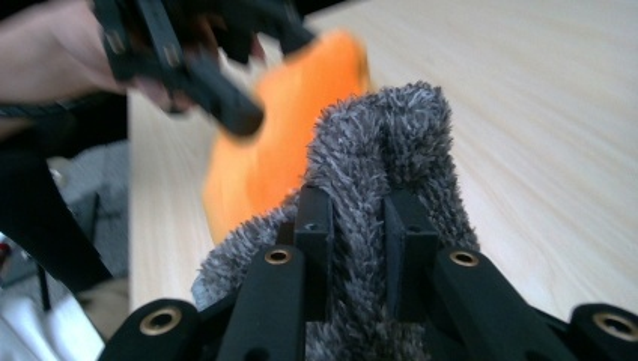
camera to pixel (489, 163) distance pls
Somewhere near 255 mm.

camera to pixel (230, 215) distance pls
Somewhere near 147 mm.

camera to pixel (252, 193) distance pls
Somewhere near 142 mm.

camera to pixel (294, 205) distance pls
Somewhere near 92 mm.

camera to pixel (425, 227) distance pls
Somewhere near 70 mm.

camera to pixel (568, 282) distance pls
Somewhere near 186 mm.

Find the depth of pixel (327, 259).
Its depth is about 71 mm.

